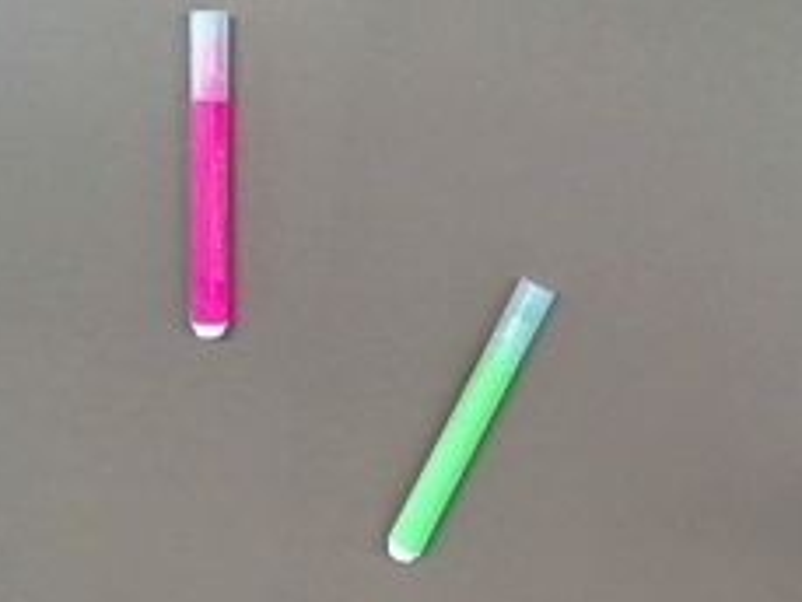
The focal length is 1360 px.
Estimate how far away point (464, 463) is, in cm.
57.6
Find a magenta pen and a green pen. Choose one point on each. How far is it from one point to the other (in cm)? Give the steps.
Magenta pen: pixel (204, 29), depth ≈ 54.1 cm
Green pen: pixel (516, 327), depth ≈ 56.2 cm
Offset across the image ≈ 17.2 cm
Depth offset = 56.2 - 54.1 = 2.1 cm
Straight-line distance = sqrt(offset across the image^2 + depth offset^2) = sqrt(17.2^2 + 2.1^2) = 17.3 cm
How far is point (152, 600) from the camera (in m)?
0.603
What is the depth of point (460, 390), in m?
0.577
